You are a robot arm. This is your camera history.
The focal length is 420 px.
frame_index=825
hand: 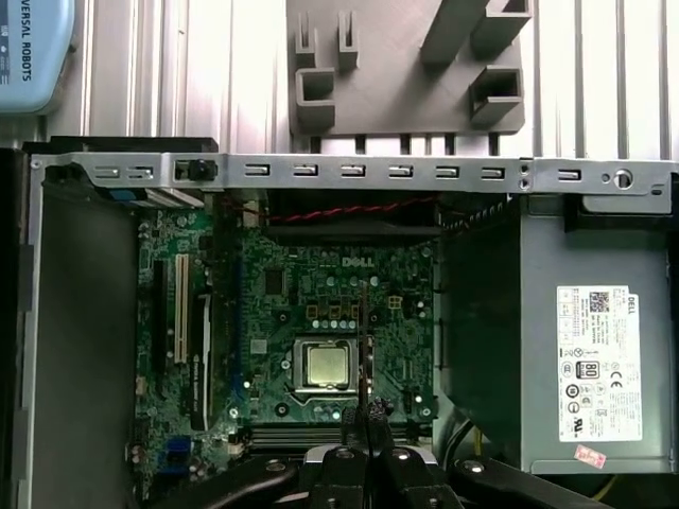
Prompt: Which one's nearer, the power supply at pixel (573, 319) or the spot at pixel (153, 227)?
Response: the power supply at pixel (573, 319)

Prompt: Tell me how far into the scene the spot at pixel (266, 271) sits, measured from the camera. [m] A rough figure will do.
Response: roughly 0.35 m

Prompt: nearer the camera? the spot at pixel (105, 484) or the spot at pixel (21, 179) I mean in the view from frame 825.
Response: the spot at pixel (21, 179)

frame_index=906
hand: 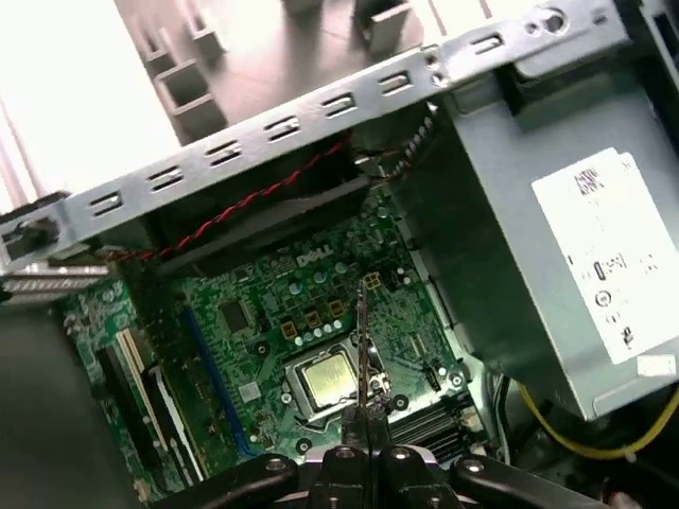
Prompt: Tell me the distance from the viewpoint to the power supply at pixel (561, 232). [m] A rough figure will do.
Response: roughly 0.16 m

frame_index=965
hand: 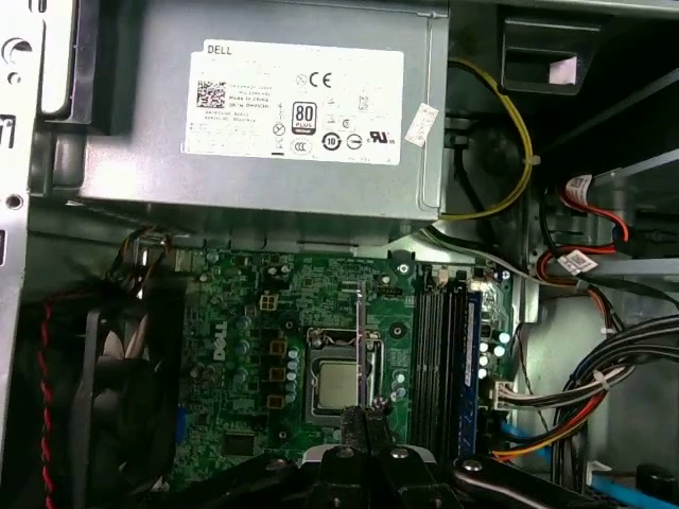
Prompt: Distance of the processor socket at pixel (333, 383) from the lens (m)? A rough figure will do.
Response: roughly 0.28 m

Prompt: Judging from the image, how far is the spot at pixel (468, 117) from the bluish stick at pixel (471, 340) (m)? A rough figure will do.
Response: roughly 0.16 m

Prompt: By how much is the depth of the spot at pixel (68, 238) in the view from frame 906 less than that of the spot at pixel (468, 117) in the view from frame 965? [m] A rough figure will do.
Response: 0.17 m

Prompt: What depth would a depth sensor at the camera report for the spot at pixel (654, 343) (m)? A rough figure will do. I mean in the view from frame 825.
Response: roughly 0.21 m

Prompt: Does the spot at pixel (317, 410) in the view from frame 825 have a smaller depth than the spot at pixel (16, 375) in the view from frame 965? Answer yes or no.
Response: no

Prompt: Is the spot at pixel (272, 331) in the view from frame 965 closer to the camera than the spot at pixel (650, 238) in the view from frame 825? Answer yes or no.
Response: no

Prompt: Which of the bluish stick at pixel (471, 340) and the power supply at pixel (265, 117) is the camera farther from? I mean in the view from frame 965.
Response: the bluish stick

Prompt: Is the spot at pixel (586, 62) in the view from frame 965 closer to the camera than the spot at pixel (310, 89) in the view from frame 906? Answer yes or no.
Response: yes

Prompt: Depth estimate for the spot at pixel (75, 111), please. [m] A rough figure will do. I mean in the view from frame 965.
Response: roughly 0.14 m

